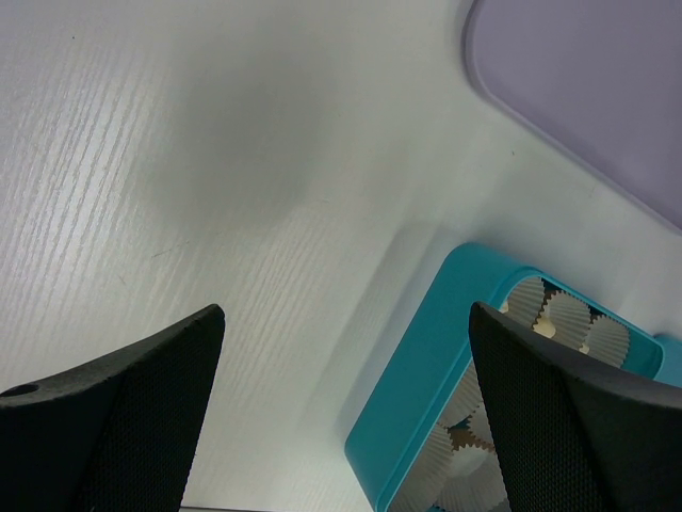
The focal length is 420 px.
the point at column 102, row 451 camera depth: 8 cm
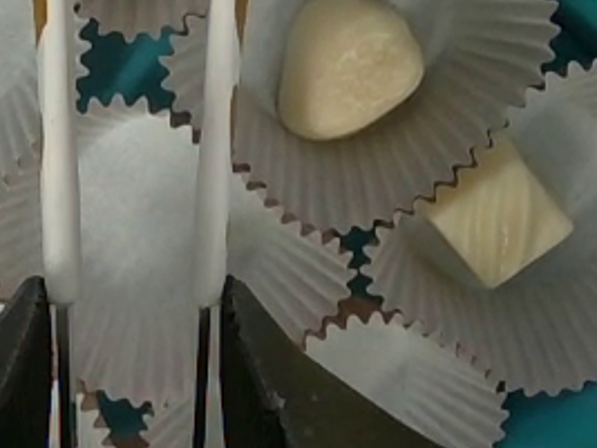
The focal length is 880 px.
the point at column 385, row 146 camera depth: 19 cm
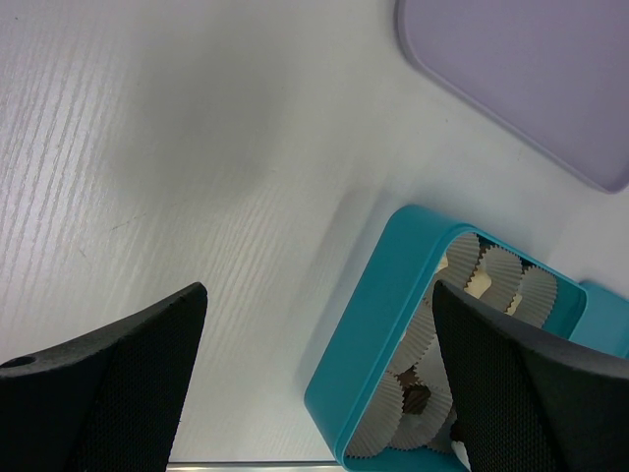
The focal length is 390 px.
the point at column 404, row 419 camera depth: 33 cm
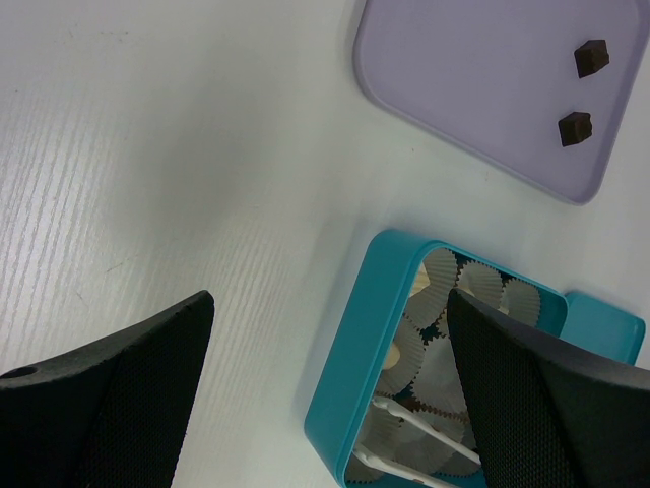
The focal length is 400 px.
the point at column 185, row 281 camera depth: 25 cm
